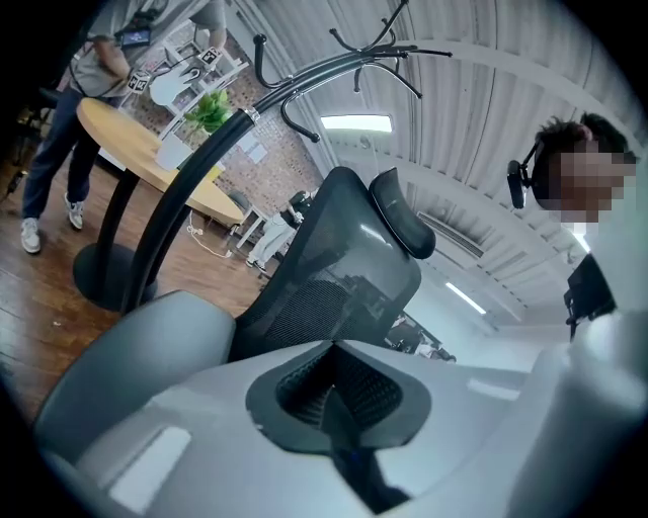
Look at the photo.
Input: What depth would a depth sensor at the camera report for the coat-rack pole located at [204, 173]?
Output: Roughly 22.8 cm
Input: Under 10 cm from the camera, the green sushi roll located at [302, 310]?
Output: Not found
